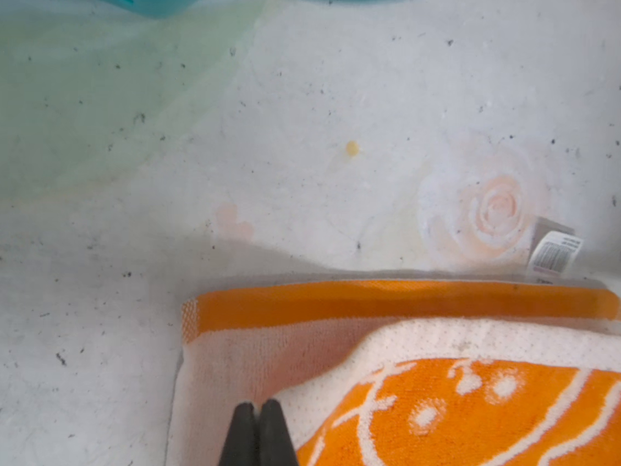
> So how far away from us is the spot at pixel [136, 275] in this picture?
0.125 m
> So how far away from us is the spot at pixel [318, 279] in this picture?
0.156 m
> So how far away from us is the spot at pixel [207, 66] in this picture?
0.130 m
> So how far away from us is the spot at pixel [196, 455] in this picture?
0.135 m
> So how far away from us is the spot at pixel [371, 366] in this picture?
0.152 m
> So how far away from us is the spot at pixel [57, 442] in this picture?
0.118 m
